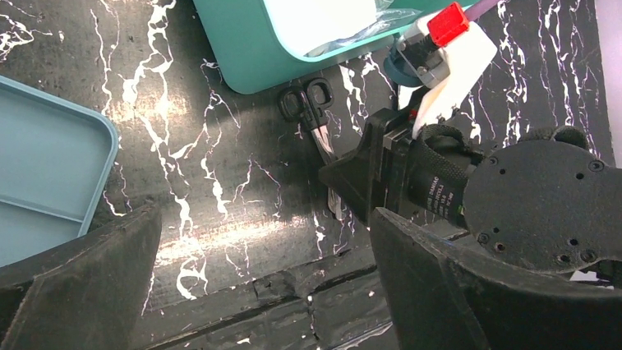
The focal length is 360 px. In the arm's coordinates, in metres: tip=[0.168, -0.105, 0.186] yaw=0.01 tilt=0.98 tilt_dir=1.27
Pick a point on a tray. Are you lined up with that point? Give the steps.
Tray: pixel (23, 148)
Going straight down, the gripper lands at: (182, 196)
Error right in the picture: about -0.117 m
Error up in the picture: about 0.037 m
Picture right, in the arm's axes = (cos(yaw), sin(yaw)) = (cos(0.01), sin(0.01)) = (1.000, 0.010)
Picture up, in the arm's axes = (-sin(yaw), cos(yaw)) = (-0.010, 1.000)
Move = error right * picture right + error up * picture up = -0.117 * (1.000, 0.010) + 0.037 * (-0.010, 1.000) = (-0.117, 0.036) m
New position = tip + move = (0.168, -0.105) + (-0.117, 0.036) = (0.051, -0.069) m
Distance to move = sqrt((-0.117)^2 + 0.036^2) = 0.122 m
Lined up (within 0.02 m)? 0.122 >= 0.02, so no
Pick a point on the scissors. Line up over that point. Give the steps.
Scissors: pixel (301, 107)
Going straight down, the gripper lands at: (182, 196)
Error right in the picture: about 0.117 m
Error up in the picture: about 0.088 m
Picture right, in the arm's axes = (cos(yaw), sin(yaw)) = (cos(0.01), sin(0.01)) = (1.000, 0.010)
Picture up, in the arm's axes = (-sin(yaw), cos(yaw)) = (-0.010, 1.000)
Move = error right * picture right + error up * picture up = 0.117 * (1.000, 0.010) + 0.088 * (-0.010, 1.000) = (0.116, 0.089) m
New position = tip + move = (0.168, -0.105) + (0.116, 0.089) = (0.284, -0.016) m
Distance to move = sqrt(0.116^2 + 0.089^2) = 0.146 m
Already lined up (within 0.02 m)? 0.146 >= 0.02, so no
